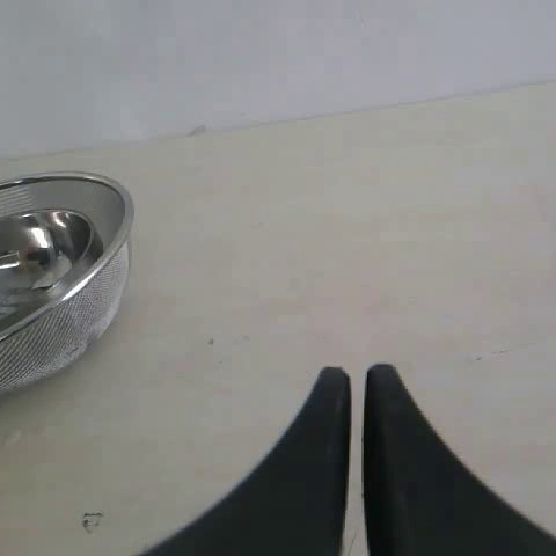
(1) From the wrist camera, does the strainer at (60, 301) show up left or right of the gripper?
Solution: left
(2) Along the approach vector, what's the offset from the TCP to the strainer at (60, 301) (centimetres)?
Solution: 18.7 centimetres
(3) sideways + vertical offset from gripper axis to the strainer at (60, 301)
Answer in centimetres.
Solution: left 16.1 centimetres, then down 6.3 centimetres
